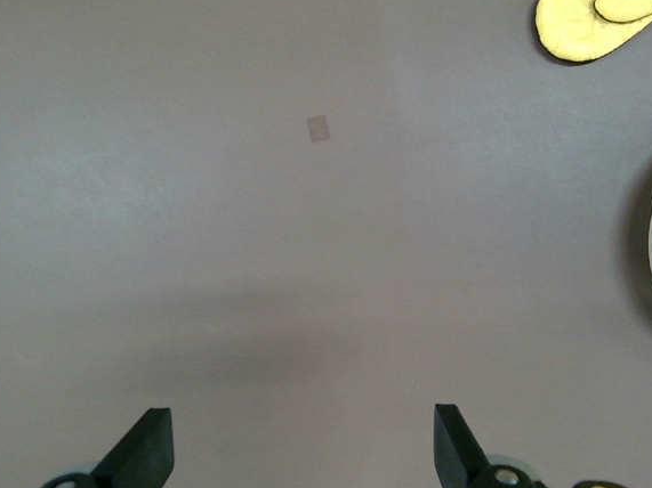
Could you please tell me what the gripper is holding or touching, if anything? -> Nothing at all
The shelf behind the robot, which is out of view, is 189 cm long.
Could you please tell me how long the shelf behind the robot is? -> The shelf behind the robot is 189 cm long.
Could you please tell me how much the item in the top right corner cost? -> I'm sorry, but I can't tell its price from a photo.
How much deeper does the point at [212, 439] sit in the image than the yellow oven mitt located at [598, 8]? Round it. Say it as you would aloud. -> thirteen centimetres
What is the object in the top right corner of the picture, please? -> A yellow item resembling an oven mitt
